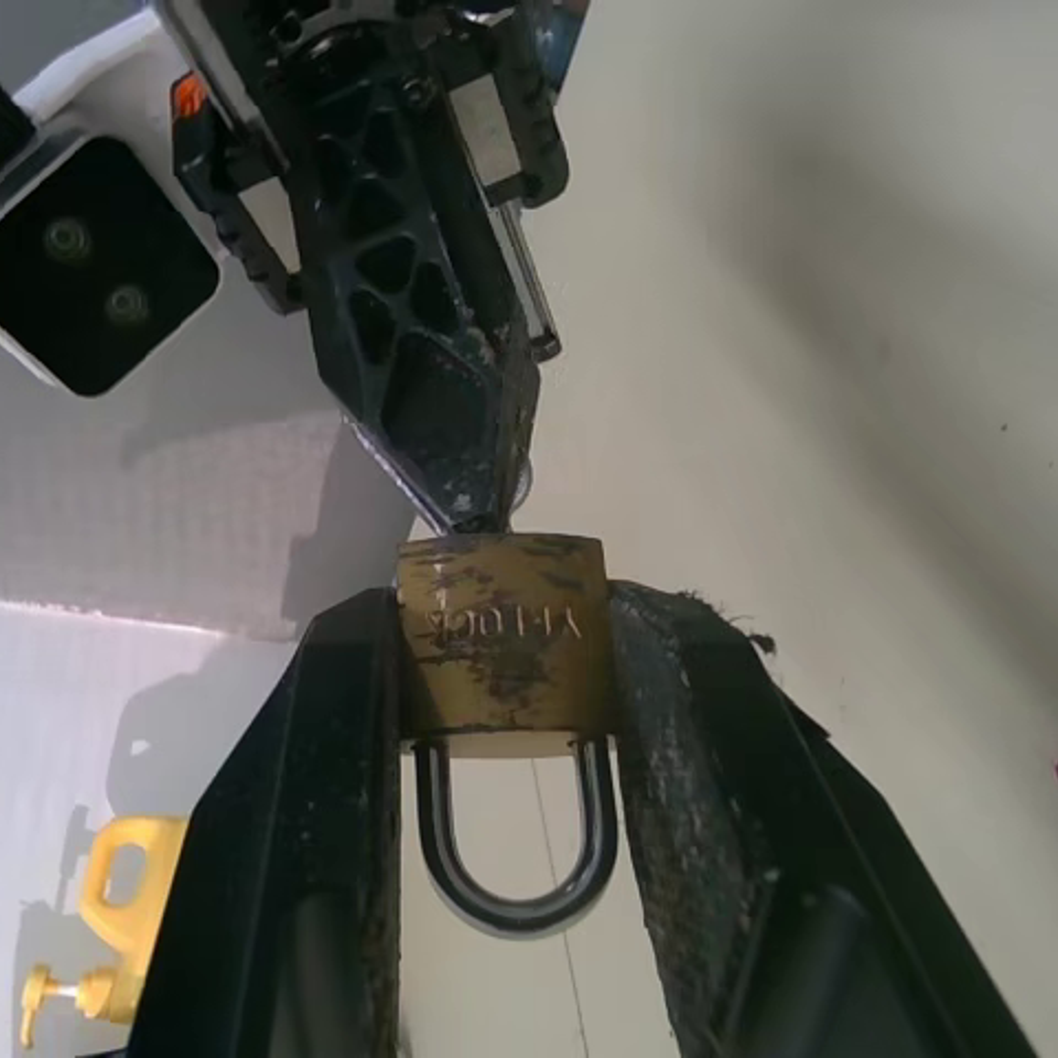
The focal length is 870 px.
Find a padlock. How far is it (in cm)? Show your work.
Pixel: (503, 616)
Edge pixels: (505, 536), (513, 935)
Apparent size = √((513 - 505)² + (935 - 536)²) = 399 px
Physical size ≈ 4.2 cm
Distance = focal length × physical size / apparent size = 870 × 4.2 / 399 = 9.2 cm
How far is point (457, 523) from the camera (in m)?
0.111
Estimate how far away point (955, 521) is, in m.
0.184
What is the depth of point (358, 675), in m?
0.079
